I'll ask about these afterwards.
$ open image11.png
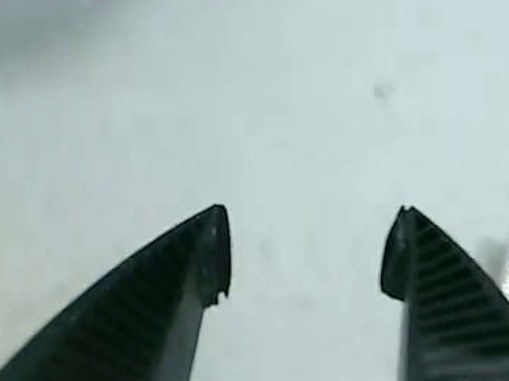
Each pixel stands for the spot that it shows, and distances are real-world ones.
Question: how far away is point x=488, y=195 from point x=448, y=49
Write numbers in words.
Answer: five inches

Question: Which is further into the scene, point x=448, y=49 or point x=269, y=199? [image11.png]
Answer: point x=448, y=49

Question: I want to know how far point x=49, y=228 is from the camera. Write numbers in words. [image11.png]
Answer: eleven inches

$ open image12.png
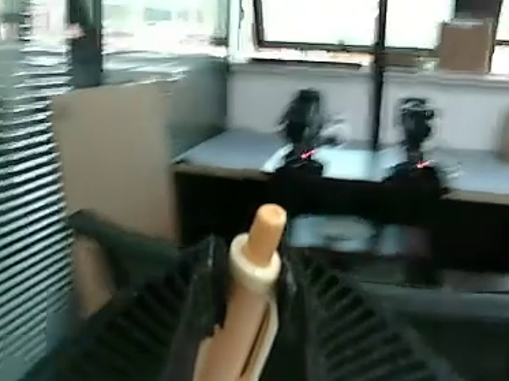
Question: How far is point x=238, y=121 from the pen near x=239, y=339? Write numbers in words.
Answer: eighty-two inches

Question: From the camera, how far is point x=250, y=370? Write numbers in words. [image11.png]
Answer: nine inches

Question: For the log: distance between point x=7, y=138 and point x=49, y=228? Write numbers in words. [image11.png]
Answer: three inches

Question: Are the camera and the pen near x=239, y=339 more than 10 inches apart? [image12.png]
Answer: no

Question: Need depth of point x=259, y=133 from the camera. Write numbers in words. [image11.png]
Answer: thirteen inches

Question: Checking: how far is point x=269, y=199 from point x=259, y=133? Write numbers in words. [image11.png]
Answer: two inches

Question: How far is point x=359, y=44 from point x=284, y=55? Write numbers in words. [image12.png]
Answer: eleven inches

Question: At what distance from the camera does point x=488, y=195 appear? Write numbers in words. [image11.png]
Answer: twelve inches

